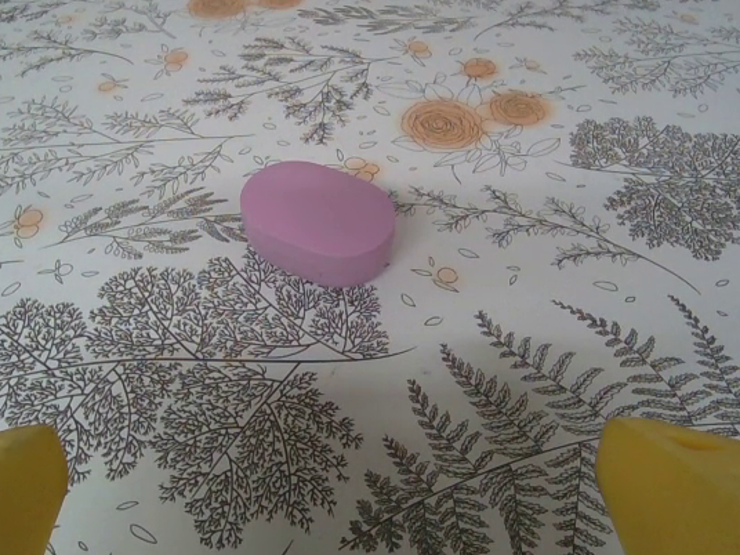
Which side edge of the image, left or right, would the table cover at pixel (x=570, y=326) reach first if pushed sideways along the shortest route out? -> right
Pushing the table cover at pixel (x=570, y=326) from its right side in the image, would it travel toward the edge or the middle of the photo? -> the middle
